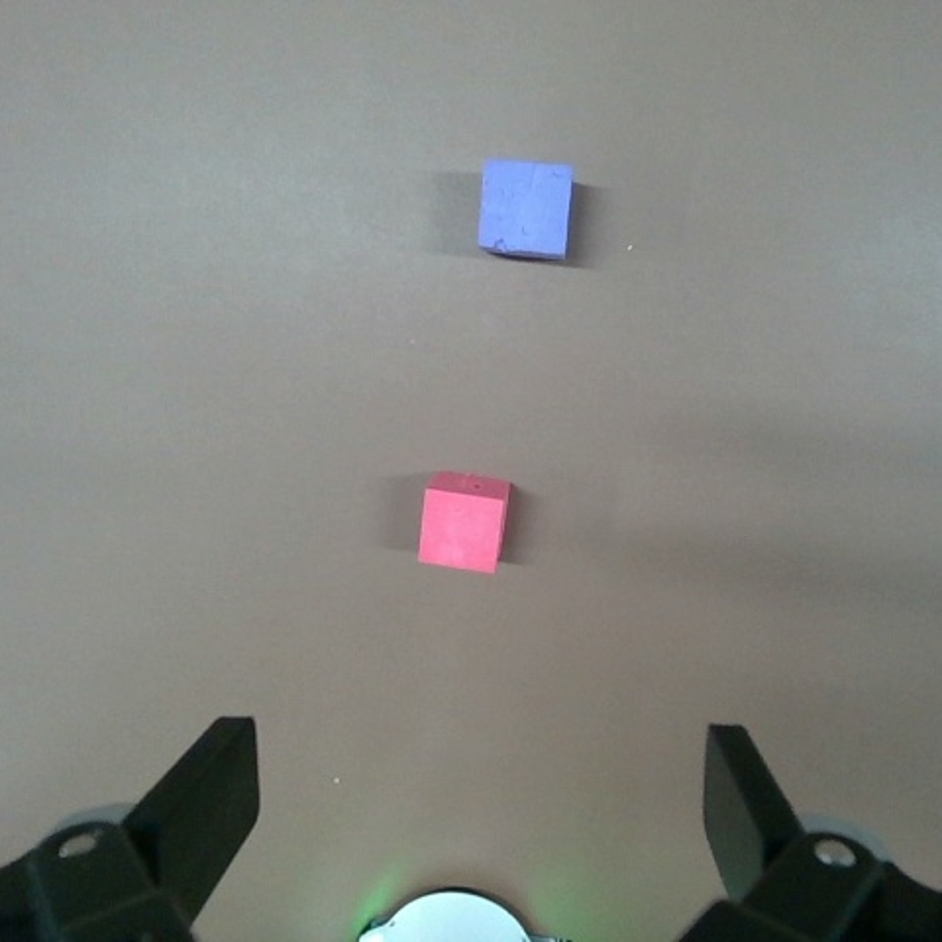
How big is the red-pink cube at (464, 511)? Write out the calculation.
Real size ≈ 7.5 cm
Edges: (456, 568), (470, 474)
Apparent size = sqrt((470 - 456)^2 + (568 - 474)^2) = 95 px
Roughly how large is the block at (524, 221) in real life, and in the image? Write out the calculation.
Real size ≈ 6.3 cm
Edges: (522, 256), (529, 163)
Apparent size = sqrt((529 - 522)^2 + (256 - 163)^2) = 93 px
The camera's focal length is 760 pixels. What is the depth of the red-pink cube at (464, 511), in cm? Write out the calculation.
Depth = focal length * real size / apparent size = 760 * 7.5 / 95 = 60.0 cm
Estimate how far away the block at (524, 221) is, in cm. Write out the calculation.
Depth = focal length * real size / apparent size = 760 * 6.3 / 93 = 51.5 cm
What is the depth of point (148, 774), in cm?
70.5
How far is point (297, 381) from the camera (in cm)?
61.7
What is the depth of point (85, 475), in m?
0.64
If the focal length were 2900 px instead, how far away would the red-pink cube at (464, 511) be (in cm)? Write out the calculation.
Depth = focal length * real size / apparent size = 2900 * 7.5 / 95 = 228.9 cm
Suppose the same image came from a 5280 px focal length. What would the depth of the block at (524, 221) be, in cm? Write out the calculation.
Depth = focal length * real size / apparent size = 5280 * 6.3 / 93 = 357.7 cm
